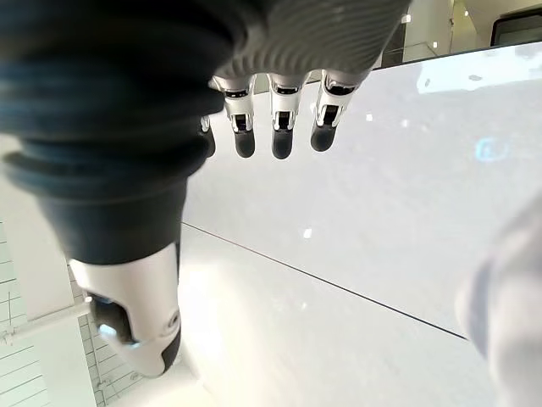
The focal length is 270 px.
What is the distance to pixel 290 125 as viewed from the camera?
0.209 m

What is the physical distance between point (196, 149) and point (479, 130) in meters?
0.699

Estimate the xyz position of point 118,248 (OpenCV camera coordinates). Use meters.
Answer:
(-0.040, 0.009, 0.076)

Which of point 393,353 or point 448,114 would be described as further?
point 393,353

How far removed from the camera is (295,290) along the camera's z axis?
42.24 inches

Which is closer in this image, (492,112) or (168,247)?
(168,247)

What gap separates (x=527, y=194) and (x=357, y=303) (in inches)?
19.80

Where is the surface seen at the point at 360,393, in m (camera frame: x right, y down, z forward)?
(0.338, 0.588, 0.886)

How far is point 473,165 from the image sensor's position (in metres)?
0.572

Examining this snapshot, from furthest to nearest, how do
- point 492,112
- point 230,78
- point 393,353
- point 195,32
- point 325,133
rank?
point 393,353
point 492,112
point 325,133
point 230,78
point 195,32

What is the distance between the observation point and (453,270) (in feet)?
2.044

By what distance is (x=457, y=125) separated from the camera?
58.6 cm

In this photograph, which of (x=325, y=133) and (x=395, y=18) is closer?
(x=395, y=18)

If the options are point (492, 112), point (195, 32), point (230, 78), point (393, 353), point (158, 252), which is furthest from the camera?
point (393, 353)

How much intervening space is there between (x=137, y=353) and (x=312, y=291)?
929 mm

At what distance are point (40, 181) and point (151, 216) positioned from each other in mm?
26

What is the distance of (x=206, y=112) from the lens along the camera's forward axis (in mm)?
73

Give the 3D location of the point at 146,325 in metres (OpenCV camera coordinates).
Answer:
(-0.049, 0.047, 0.116)

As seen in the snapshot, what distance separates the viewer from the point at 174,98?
0.208 feet

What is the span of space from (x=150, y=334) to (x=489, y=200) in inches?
27.36

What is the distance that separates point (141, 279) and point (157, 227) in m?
0.022

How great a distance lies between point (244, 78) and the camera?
14.2 centimetres

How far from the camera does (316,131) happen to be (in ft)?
0.640
